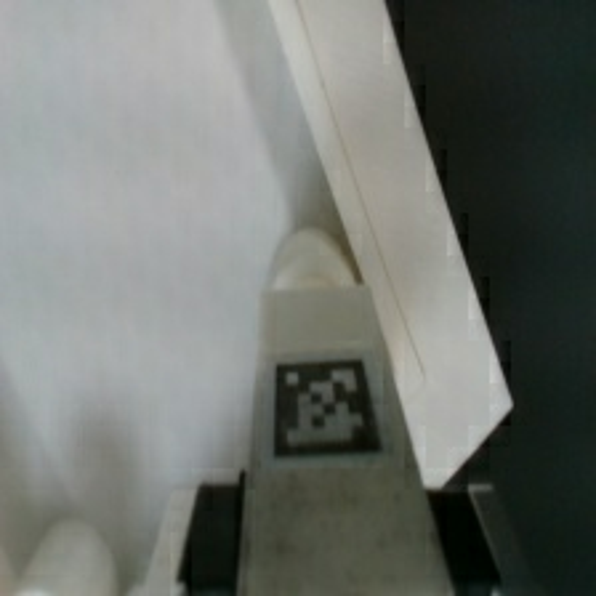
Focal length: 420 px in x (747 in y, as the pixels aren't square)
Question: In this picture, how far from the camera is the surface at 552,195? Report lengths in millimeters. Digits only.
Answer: 151

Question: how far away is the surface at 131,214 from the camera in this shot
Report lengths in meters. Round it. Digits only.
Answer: 0.15

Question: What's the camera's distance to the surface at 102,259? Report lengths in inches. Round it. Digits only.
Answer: 6

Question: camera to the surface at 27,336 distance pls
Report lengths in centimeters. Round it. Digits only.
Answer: 15

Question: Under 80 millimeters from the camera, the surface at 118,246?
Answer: no

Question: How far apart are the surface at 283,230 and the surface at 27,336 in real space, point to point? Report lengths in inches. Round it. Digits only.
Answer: 4

